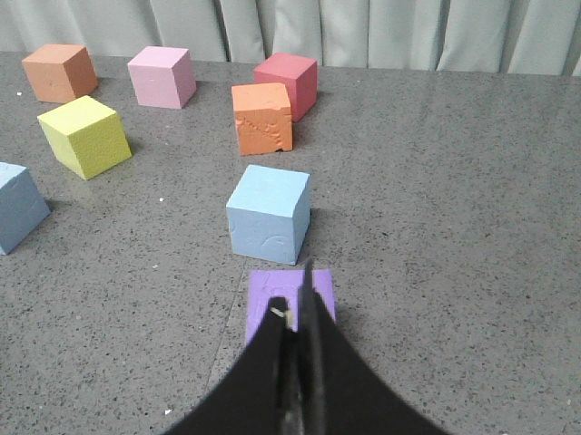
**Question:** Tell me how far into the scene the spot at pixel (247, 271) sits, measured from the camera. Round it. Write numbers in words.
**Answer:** forty centimetres

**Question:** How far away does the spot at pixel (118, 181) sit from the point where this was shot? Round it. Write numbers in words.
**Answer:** fifty centimetres

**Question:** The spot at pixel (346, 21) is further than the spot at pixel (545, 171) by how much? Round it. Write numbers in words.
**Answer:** sixteen centimetres

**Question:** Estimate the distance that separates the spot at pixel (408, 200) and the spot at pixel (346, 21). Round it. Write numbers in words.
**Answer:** thirty-three centimetres

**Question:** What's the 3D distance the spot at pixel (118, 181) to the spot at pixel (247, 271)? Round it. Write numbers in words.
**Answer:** twenty centimetres

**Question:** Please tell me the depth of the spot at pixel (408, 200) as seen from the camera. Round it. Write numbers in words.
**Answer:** forty-six centimetres

